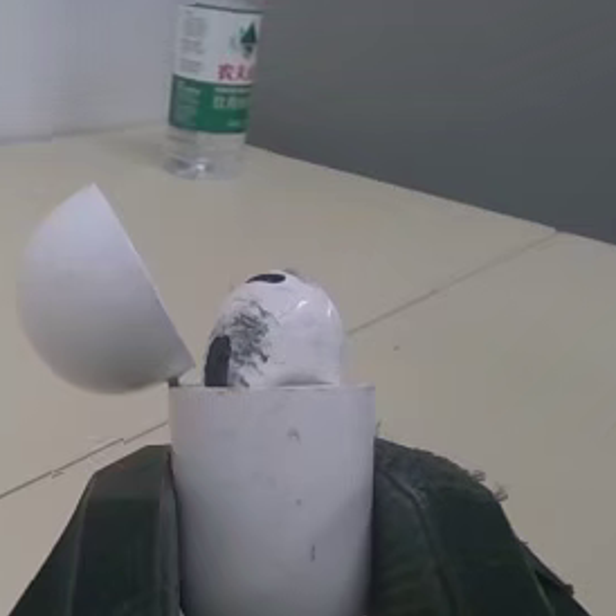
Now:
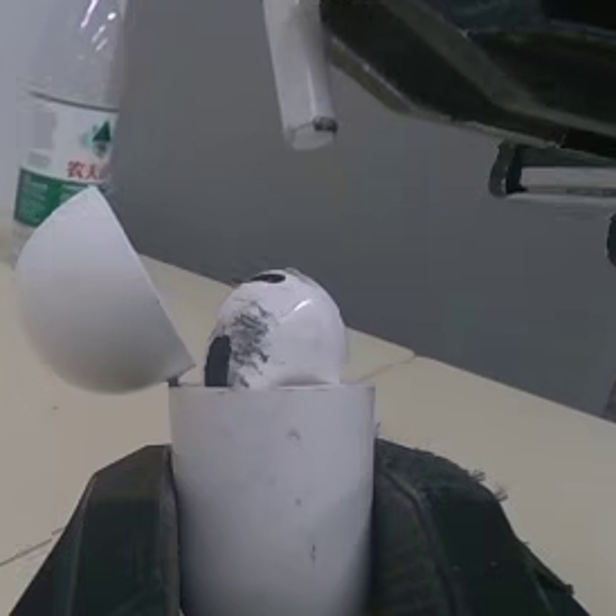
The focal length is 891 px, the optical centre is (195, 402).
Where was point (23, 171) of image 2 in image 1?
[176, 77]
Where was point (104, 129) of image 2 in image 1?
[250, 31]
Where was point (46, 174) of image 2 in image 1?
[198, 79]
